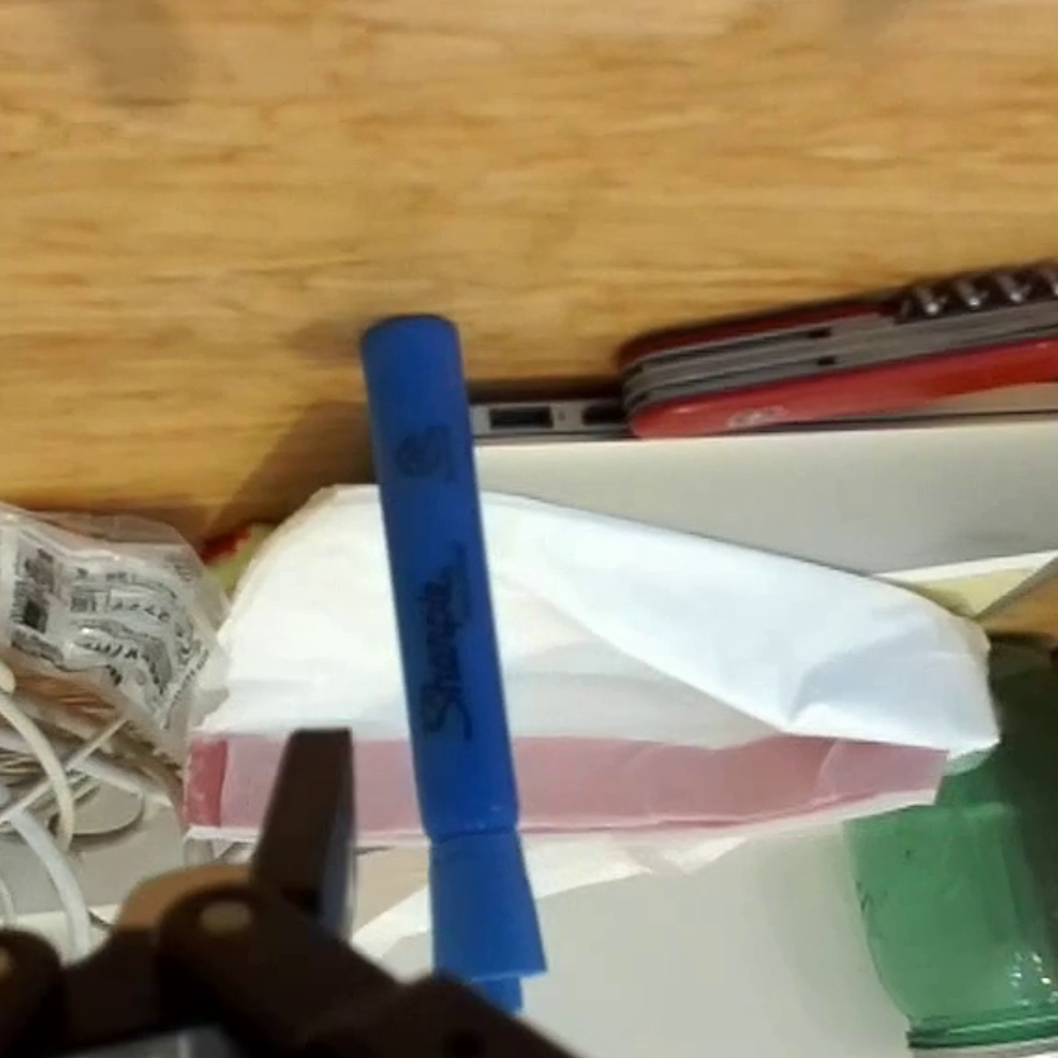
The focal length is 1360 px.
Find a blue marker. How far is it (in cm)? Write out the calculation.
Pixel: (442, 594)
Edge pixels: (402, 672), (500, 658)
Apparent size = √((500 - 402)² + (672 - 658)²) = 99 px
Physical size ≈ 1.6 cm
Depth = focal length × physical size / apparent size = 1360 × 1.6 / 99 = 22.0 cm
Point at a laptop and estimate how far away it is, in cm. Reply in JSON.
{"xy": [845, 492], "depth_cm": 30.7}
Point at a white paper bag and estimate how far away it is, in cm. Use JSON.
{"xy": [641, 630], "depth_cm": 32.4}
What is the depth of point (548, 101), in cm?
18.7
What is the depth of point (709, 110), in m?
0.194
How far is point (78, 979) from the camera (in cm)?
11.3
